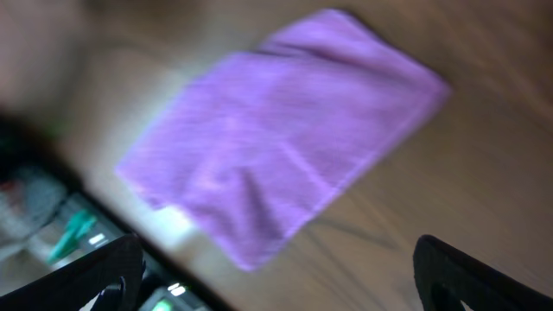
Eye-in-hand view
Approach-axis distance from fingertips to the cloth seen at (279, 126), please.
about 0.214m
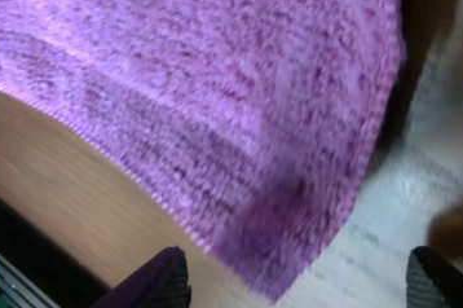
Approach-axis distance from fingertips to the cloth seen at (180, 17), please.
about 0.030m
